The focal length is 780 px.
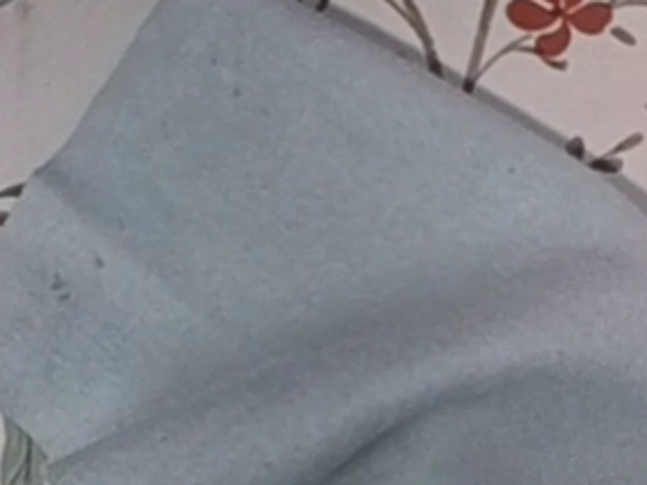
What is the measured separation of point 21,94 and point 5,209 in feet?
0.058

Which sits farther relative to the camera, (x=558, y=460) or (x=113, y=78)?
(x=113, y=78)

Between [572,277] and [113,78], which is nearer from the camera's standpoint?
[572,277]

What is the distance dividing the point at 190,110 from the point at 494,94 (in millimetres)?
40

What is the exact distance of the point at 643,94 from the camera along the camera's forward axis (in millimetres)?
92

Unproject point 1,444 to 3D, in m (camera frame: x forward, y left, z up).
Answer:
(0.107, 0.048, -0.030)

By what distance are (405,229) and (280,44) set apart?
30mm

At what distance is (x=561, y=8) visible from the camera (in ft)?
0.311

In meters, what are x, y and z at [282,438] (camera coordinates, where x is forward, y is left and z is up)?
(0.081, 0.004, -0.021)

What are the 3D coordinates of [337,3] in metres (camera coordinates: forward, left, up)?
(0.101, -0.002, 0.032)

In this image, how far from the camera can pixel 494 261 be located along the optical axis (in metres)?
0.090

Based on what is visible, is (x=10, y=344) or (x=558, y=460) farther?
(x=10, y=344)

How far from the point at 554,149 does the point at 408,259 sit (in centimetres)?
2.3

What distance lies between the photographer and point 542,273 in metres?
0.086

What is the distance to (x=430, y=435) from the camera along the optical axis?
8.6 cm

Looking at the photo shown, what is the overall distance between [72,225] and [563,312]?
0.067 meters

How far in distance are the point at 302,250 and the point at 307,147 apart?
13 millimetres

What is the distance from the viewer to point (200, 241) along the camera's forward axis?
0.336 feet

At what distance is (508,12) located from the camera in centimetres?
9.6

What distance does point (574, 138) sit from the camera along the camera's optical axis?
93 millimetres

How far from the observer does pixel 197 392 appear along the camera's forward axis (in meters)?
0.093
